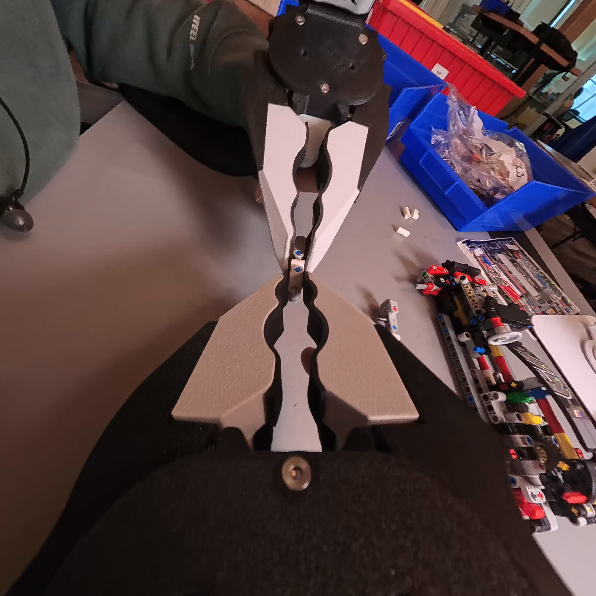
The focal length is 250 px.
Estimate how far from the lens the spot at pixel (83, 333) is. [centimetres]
14.3
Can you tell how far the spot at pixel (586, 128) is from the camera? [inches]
93.7
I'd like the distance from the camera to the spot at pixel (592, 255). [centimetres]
270.3
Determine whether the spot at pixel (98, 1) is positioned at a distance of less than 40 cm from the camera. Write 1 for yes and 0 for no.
1
